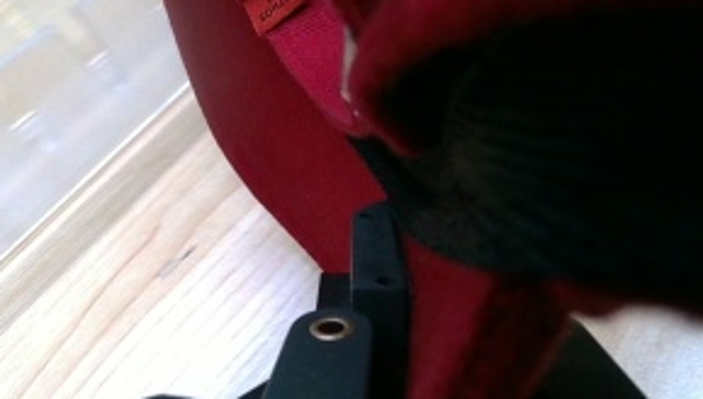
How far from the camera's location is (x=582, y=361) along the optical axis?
0.066 metres

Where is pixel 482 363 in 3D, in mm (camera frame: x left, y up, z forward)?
(-14, -18, 57)

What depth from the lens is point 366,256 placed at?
90 mm

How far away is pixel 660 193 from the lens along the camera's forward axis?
43 mm

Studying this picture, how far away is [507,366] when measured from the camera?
2.20 inches

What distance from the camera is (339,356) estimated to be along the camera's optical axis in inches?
2.63

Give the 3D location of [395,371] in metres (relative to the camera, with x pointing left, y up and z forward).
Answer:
(-0.007, -0.026, 0.080)

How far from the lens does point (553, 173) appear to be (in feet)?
0.154

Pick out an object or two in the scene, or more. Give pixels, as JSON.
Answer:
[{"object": "red fabric", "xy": [263, 130]}]

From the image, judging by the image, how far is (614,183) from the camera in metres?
0.044

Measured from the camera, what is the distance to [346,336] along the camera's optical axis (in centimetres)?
7.0
